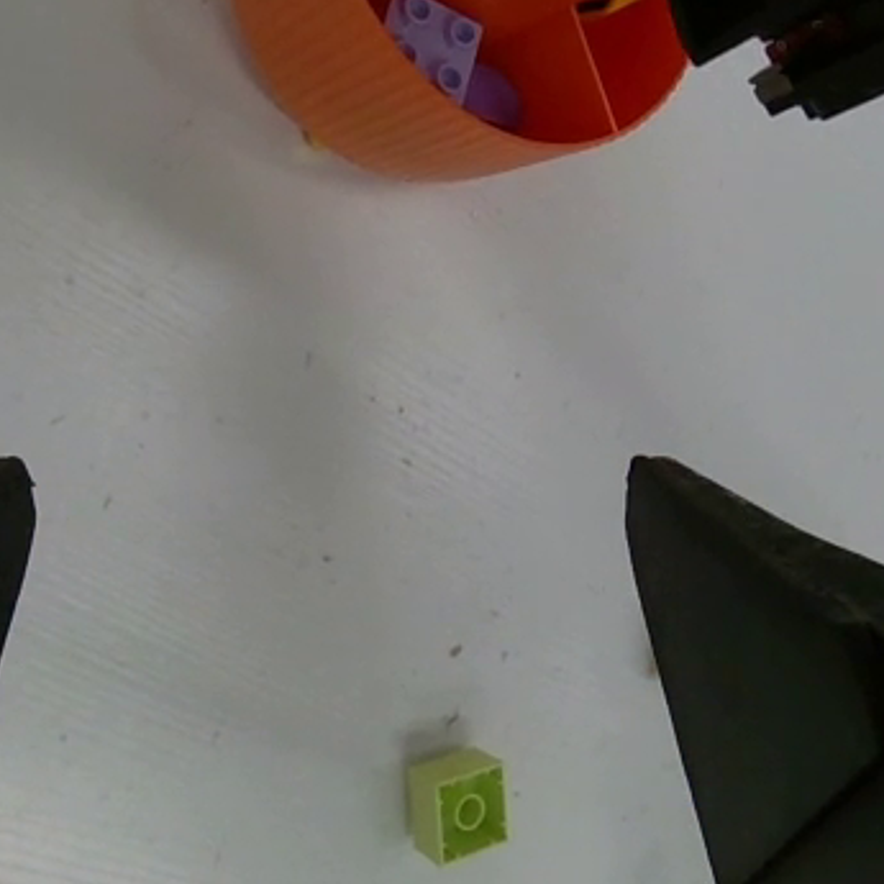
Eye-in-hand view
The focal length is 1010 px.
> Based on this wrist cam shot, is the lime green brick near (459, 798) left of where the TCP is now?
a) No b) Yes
a
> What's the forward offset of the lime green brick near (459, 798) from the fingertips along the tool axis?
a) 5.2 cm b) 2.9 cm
b
